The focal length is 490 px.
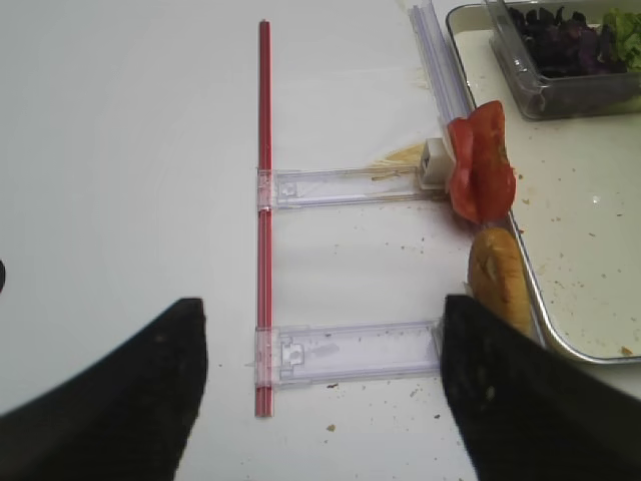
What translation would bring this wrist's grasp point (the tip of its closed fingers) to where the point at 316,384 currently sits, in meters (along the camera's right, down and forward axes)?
(-0.004, 0.074, 0.181)

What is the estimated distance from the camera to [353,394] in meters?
0.299

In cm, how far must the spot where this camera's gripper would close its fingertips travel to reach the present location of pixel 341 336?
20.3

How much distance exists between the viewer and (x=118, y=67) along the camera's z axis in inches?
17.61

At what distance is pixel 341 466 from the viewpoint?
0.916 feet

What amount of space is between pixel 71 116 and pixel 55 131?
0.74 inches

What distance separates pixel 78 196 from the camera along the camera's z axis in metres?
0.372

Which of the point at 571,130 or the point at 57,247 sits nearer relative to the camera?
the point at 57,247

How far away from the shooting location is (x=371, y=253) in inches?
13.77

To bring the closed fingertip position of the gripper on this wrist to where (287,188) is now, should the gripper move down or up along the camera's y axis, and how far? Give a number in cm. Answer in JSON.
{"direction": "up", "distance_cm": 5.0}

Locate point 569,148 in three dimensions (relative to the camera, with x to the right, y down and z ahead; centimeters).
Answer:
(19.9, -5.5, 39.7)

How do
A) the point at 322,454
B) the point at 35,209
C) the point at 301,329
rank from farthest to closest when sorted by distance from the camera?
the point at 35,209 → the point at 301,329 → the point at 322,454

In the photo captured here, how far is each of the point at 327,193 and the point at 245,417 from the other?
167 millimetres

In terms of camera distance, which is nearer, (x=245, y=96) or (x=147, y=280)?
(x=147, y=280)

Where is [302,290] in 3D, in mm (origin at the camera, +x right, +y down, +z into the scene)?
(-13, 49, 335)

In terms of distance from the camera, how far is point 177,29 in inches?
18.72

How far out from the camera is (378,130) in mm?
411

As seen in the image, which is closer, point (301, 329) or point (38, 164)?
point (301, 329)

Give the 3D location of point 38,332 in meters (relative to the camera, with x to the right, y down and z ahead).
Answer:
(-0.181, 0.073, 0.317)

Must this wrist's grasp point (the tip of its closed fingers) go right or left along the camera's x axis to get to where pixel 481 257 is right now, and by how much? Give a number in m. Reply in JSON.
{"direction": "right", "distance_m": 0.092}

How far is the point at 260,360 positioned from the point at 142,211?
0.145 metres

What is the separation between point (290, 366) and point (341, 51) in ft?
0.972

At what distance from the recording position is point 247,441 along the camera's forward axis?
0.933 feet

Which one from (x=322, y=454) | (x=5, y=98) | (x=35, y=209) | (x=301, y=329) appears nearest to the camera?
(x=322, y=454)

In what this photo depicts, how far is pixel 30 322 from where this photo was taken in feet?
1.051

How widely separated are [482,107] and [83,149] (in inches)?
12.06

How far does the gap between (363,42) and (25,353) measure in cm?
37.4
